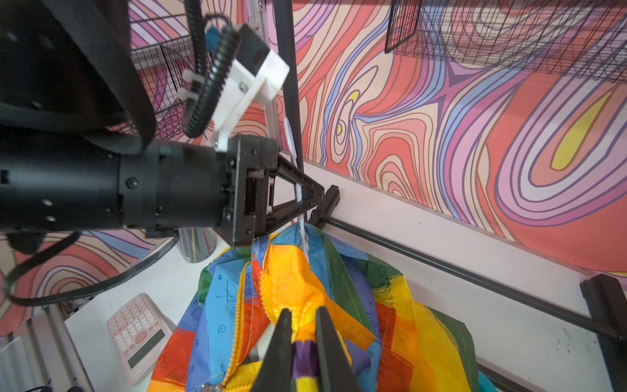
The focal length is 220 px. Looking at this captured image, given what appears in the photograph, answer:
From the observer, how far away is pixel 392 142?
610mm

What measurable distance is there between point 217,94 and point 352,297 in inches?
9.11

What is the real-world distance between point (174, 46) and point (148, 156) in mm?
488

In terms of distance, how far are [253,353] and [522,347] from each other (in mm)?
474

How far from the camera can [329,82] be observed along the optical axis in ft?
2.058

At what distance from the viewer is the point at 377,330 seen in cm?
23.8

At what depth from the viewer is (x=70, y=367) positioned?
0.395m

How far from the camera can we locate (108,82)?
3.74 inches

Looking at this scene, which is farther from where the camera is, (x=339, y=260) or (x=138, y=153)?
(x=339, y=260)

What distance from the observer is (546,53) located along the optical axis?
0.370 metres

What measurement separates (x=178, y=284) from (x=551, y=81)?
815 mm

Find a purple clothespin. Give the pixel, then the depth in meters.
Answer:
(303, 358), 0.071 meters

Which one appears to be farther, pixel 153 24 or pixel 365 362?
pixel 153 24

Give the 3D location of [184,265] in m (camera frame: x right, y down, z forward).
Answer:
(-0.284, 0.157, 0.528)

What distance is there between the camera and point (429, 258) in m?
0.480

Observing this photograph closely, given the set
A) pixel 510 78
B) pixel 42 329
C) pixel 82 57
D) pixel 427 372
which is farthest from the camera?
pixel 42 329

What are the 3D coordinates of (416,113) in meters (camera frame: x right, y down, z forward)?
(0.280, -0.189, 0.538)

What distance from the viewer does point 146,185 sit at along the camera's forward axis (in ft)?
0.417
